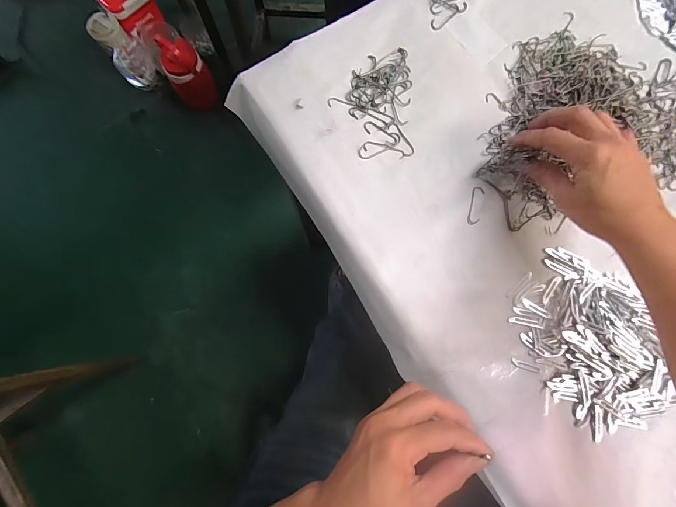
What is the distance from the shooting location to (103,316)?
1528 millimetres

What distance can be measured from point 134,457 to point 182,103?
124.3cm

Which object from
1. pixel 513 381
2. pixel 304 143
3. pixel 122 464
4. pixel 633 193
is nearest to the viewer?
pixel 633 193

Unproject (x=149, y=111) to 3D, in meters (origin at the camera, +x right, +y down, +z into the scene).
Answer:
(-0.693, -0.523, 1.280)

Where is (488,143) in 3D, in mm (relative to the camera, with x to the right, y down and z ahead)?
(165, -120, 380)

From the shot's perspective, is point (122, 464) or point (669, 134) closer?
point (669, 134)

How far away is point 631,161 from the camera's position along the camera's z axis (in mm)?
271

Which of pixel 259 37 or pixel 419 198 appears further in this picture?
pixel 259 37

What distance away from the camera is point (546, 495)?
1.061ft

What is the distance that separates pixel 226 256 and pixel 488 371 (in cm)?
107.7

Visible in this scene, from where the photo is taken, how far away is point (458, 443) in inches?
9.35

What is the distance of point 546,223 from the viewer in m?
0.368

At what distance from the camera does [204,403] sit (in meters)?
1.195

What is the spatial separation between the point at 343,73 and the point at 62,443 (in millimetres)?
1384

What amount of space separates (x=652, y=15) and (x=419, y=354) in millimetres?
492

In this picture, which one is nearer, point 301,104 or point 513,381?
point 513,381

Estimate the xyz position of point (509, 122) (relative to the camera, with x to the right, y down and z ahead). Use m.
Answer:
(0.191, -0.146, 0.387)

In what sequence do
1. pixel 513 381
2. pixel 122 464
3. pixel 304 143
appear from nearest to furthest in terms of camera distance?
pixel 513 381 → pixel 304 143 → pixel 122 464

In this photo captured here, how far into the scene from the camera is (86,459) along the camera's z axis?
1.130 meters

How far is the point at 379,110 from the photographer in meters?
0.389

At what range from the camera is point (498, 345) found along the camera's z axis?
1.139 ft

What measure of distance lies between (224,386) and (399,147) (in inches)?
44.05

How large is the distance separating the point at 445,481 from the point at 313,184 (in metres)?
0.285
